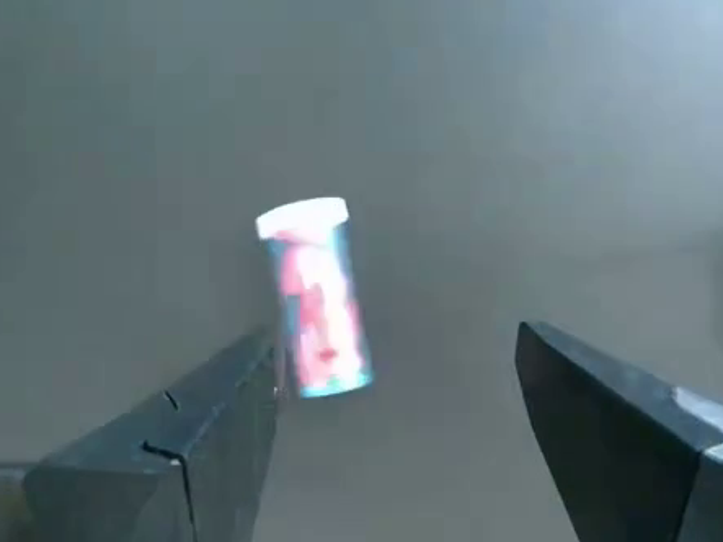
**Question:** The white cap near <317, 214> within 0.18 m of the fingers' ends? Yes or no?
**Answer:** Yes.

